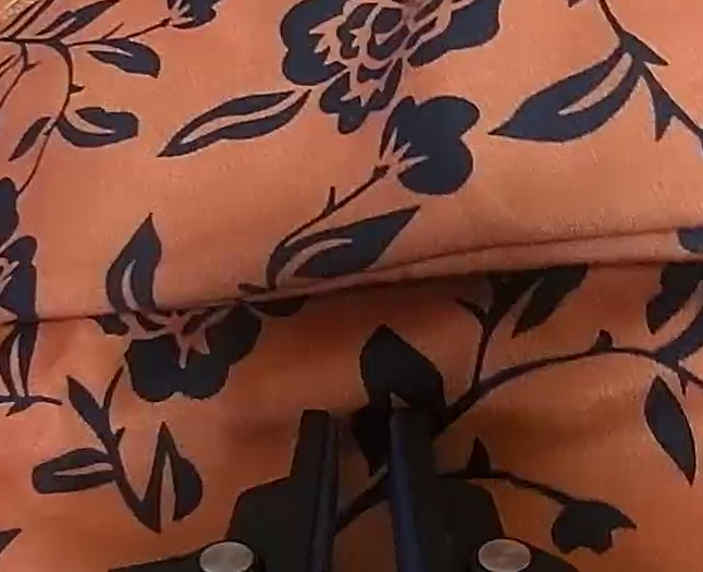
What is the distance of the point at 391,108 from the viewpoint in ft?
0.460

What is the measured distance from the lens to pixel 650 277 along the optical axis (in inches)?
4.63

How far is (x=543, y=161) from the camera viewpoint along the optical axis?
0.391 feet

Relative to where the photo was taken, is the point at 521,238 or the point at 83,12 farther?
the point at 83,12

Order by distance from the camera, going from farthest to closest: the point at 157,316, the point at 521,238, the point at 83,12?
1. the point at 83,12
2. the point at 157,316
3. the point at 521,238

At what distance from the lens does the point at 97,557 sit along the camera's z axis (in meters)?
0.128

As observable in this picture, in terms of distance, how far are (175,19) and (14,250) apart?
8.2cm

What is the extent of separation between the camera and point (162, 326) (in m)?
0.151

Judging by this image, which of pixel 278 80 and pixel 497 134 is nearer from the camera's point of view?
pixel 497 134

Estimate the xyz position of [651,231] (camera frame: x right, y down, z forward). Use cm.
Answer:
(5.3, -0.9, 11.0)

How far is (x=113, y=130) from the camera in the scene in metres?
0.168

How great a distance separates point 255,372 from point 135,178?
5.9 cm

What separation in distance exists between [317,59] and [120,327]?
8.3 cm

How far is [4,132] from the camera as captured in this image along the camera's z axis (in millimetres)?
188

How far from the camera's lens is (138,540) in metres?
0.129

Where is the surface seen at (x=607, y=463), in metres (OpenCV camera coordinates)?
(0.045, 0.032, 0.110)

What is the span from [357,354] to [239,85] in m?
0.079

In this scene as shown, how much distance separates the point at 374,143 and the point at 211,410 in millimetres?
67

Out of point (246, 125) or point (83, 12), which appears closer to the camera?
point (246, 125)

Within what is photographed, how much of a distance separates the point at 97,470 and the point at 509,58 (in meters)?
0.128

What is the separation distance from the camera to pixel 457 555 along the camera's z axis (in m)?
0.082

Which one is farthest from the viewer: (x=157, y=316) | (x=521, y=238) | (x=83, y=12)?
(x=83, y=12)

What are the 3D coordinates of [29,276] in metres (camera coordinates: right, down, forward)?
(-0.083, -0.002, 0.159)
